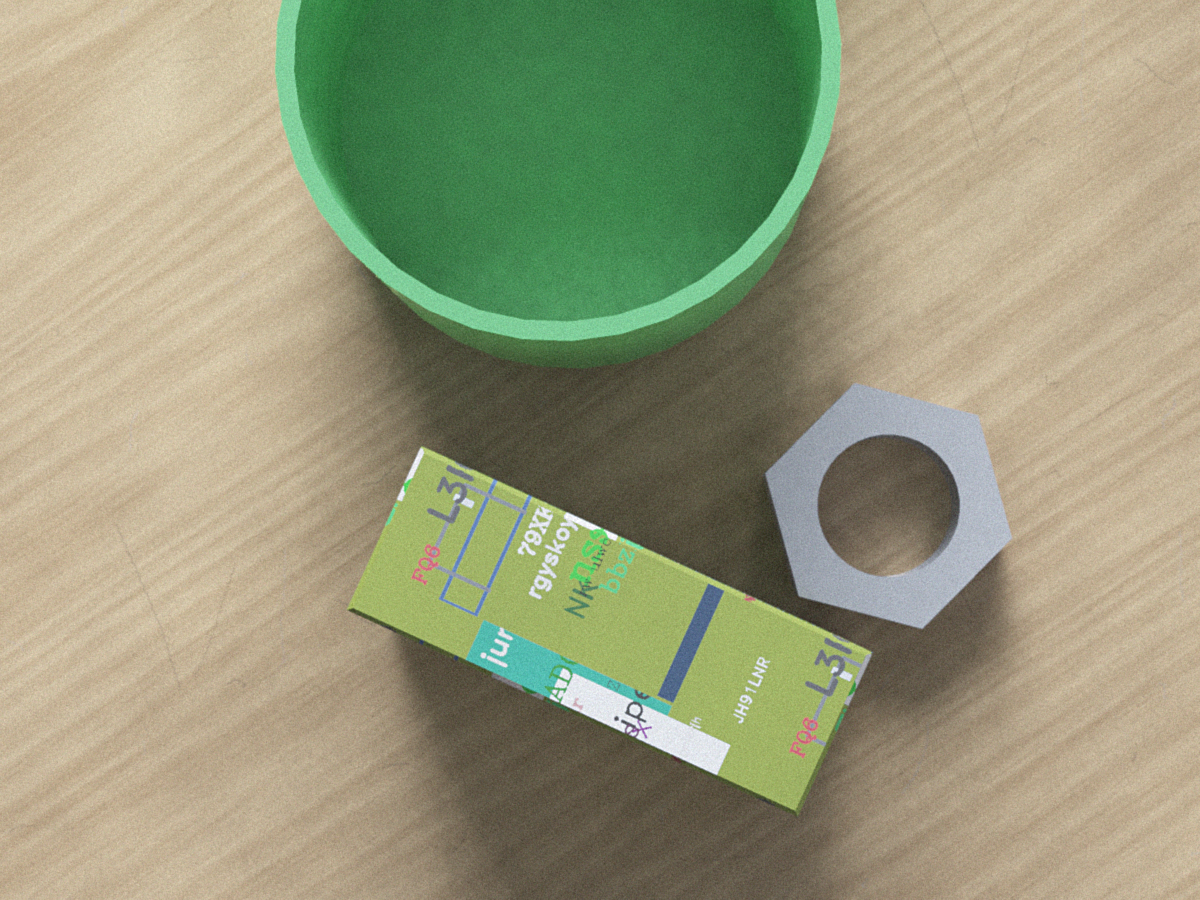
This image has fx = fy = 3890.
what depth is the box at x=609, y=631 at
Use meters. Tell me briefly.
0.61 metres from the camera.
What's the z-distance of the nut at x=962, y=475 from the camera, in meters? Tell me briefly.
Depth: 0.68 metres.
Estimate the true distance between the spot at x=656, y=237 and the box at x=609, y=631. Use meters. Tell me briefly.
My estimate is 0.11 metres.
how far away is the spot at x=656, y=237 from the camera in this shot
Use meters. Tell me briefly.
Roughly 0.70 metres from the viewpoint.
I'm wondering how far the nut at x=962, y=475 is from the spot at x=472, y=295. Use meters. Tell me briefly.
Somewhere around 0.09 metres.
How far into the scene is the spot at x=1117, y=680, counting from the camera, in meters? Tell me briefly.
Roughly 0.70 metres.
